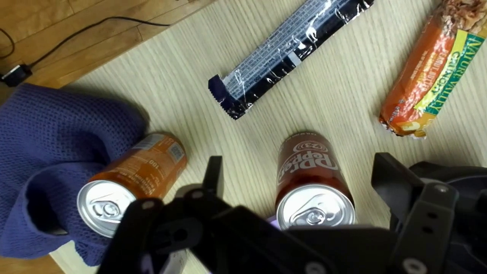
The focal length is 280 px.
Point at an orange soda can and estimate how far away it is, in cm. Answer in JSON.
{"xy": [148, 168], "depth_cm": 23.8}
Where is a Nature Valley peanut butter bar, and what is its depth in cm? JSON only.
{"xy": [426, 76], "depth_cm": 22.4}
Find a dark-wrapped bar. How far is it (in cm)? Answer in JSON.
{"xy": [281, 57], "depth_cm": 24.1}
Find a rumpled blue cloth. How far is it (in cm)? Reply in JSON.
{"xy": [57, 125], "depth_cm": 26.5}
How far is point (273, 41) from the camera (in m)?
0.24
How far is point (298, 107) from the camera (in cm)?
27.3
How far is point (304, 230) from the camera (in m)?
0.10
